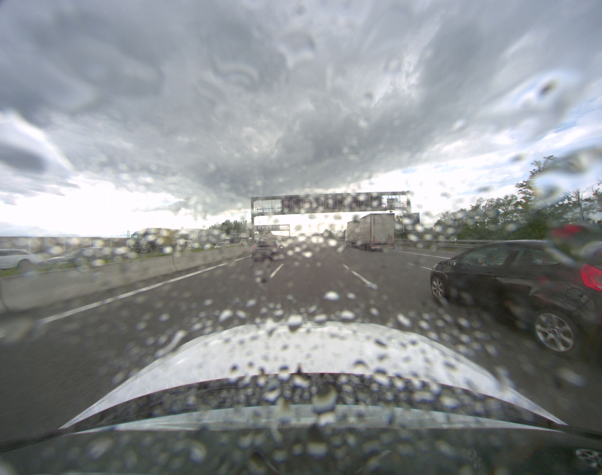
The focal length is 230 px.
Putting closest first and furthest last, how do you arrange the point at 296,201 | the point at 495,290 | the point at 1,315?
the point at 495,290 < the point at 1,315 < the point at 296,201

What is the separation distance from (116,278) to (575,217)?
48354 millimetres

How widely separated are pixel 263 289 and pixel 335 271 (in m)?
4.19

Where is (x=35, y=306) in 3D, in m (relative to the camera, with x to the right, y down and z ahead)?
(-6.19, 1.60, 5.17)

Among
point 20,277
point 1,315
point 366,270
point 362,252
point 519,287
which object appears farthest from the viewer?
point 362,252

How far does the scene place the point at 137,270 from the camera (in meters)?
8.49

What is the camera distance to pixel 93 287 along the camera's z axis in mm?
6616

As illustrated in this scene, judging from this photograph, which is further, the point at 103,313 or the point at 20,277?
the point at 20,277

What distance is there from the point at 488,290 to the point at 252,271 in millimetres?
8914

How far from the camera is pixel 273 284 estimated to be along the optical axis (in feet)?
24.5

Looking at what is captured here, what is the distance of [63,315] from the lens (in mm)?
4663

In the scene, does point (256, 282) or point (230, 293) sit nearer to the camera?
point (230, 293)

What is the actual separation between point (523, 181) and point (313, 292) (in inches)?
1538

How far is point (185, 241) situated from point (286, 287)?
38170mm

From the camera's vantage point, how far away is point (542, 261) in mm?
3723

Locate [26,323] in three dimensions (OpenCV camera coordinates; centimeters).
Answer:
(-534, 166, 432)

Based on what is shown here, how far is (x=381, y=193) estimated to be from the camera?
36166mm

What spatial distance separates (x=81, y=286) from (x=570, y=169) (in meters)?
48.4

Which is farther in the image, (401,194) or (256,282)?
(401,194)

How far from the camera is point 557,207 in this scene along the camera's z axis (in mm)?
27664

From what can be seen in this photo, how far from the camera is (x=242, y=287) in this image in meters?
7.13

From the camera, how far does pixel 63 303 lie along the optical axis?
5.66 meters

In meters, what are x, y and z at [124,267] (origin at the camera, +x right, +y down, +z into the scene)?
(-6.33, 1.09, 7.91)
